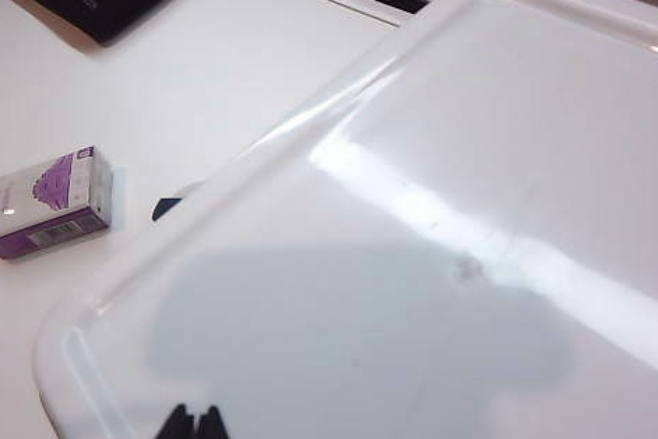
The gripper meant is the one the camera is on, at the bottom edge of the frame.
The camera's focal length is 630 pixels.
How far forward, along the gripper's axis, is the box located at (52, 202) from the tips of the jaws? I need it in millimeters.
Counting only the direction the gripper points, the box located at (52, 202) is ahead of the jaw tips by 259 mm.
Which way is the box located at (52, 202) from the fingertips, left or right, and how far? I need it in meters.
To line the gripper up with the box located at (52, 202), it needs to move 0.121 m to the left.
